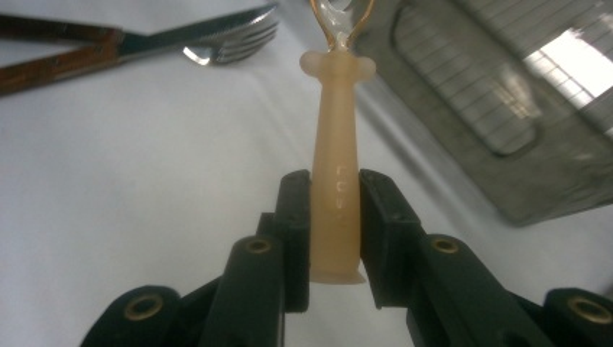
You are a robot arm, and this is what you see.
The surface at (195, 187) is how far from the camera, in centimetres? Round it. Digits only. 17
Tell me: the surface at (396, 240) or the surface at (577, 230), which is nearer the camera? surface at (396, 240)
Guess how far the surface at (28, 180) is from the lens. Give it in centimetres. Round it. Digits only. 18
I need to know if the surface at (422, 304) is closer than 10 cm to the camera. yes
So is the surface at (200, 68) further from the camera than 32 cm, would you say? no
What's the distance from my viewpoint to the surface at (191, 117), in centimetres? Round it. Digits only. 19
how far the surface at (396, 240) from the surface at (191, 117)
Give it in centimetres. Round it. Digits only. 16
